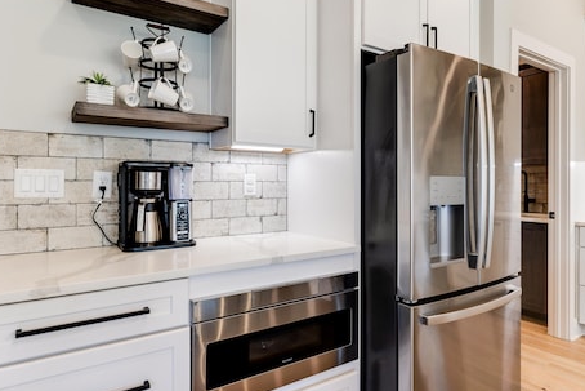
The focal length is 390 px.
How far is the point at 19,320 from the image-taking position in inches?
43.4

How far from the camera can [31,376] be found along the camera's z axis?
3.66 feet

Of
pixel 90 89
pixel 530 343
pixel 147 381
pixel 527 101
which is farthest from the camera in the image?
pixel 527 101

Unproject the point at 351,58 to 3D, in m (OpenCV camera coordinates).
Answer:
(0.27, -0.63, 1.80)

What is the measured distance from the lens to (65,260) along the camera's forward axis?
1.50 m

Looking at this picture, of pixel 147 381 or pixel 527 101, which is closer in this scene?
pixel 147 381

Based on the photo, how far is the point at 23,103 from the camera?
1649 mm

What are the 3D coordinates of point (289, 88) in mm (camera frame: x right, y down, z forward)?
(-12, -517, 1905)

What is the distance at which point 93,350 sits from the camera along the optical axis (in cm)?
120

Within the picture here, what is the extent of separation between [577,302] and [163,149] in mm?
3221

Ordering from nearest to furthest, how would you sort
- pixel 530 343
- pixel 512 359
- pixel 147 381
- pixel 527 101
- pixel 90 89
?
pixel 147 381 < pixel 90 89 < pixel 512 359 < pixel 530 343 < pixel 527 101

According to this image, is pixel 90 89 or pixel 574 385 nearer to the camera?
pixel 90 89

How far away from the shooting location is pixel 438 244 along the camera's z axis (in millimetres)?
1720

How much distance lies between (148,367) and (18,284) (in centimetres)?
45

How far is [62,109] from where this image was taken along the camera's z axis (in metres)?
1.71

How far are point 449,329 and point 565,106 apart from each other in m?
2.29

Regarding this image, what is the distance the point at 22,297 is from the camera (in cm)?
109

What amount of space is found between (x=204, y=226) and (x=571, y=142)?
2804 mm

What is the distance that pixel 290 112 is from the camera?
6.26 ft

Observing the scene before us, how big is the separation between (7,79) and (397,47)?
5.62 feet

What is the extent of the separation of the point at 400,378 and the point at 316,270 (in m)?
0.58

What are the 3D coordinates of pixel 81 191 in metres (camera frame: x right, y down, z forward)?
(-0.90, -0.02, 1.75)

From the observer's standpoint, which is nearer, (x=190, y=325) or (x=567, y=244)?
(x=190, y=325)
